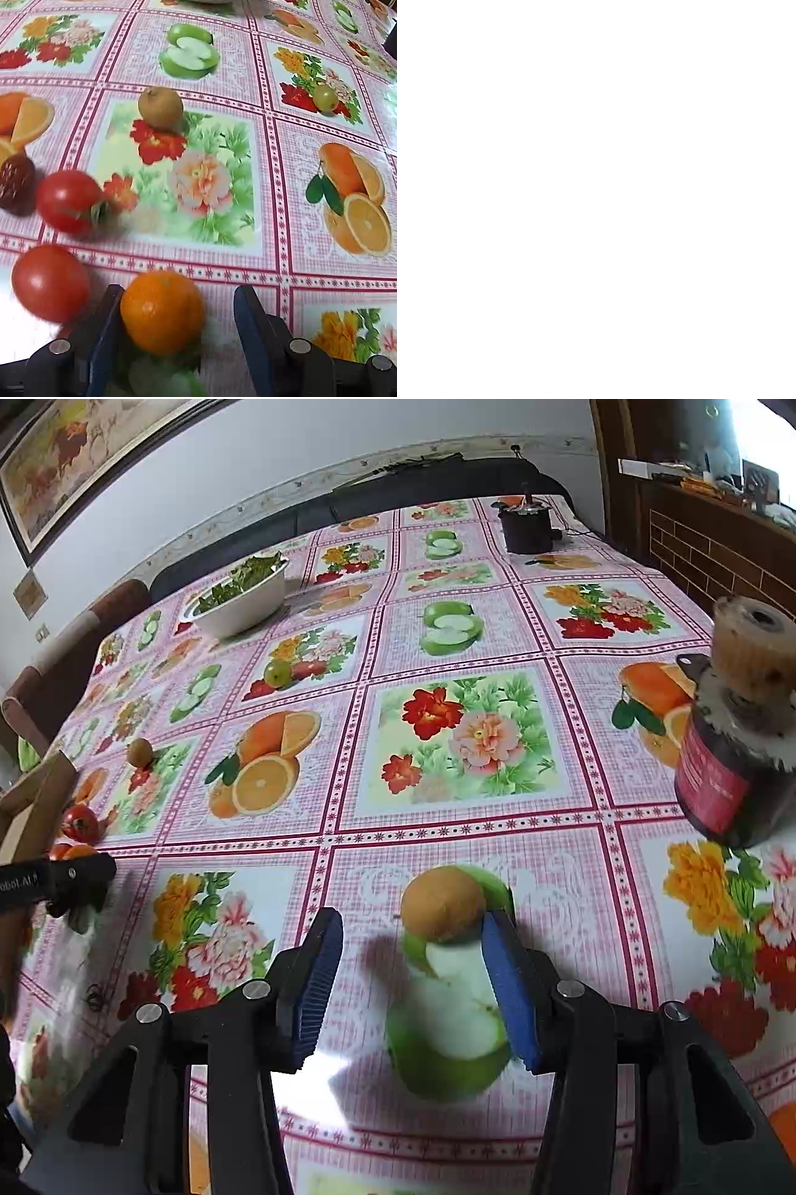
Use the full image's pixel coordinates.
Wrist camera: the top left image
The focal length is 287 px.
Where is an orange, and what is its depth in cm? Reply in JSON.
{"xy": [162, 311], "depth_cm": 9.9}
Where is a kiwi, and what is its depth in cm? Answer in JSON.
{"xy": [161, 109], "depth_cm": 15.5}
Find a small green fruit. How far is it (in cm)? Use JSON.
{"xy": [325, 98], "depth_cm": 19.5}
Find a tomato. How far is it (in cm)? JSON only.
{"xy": [50, 282], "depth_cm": 9.9}
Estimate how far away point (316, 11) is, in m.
0.313
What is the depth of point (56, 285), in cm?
10.0
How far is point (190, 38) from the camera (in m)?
0.219
